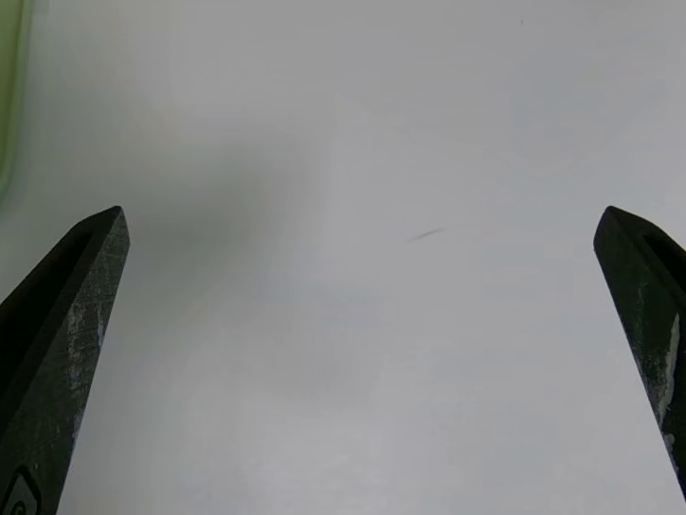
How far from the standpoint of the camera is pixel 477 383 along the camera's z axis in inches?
12.51

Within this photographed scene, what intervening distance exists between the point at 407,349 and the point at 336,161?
0.101m

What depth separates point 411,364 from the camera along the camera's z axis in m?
0.310

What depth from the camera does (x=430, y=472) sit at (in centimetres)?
30.8

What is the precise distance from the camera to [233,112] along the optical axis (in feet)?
0.985

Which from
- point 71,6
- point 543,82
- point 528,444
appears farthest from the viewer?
point 543,82

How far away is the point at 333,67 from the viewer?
0.315 metres

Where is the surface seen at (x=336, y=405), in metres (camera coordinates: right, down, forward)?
(-0.003, 0.072, 0.299)

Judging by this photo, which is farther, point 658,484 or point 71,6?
point 658,484

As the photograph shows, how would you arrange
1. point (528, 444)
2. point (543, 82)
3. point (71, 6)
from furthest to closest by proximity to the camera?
point (543, 82), point (528, 444), point (71, 6)

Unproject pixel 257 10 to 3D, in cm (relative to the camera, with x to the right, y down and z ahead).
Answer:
(-4.4, -12.5, 30.8)

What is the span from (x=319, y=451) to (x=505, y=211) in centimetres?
15.7

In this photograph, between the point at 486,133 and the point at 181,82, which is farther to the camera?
the point at 486,133

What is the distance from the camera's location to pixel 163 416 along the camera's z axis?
0.917 ft

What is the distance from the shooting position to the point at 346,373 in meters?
0.302

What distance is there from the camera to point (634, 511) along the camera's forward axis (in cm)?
33.2

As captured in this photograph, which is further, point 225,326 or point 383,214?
point 383,214

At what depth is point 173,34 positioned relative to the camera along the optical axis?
297mm

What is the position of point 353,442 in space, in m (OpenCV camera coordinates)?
(0.005, 0.090, 0.300)

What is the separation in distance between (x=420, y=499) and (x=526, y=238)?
144 mm

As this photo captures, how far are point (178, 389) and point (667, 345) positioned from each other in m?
0.230

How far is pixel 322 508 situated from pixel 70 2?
0.890 ft
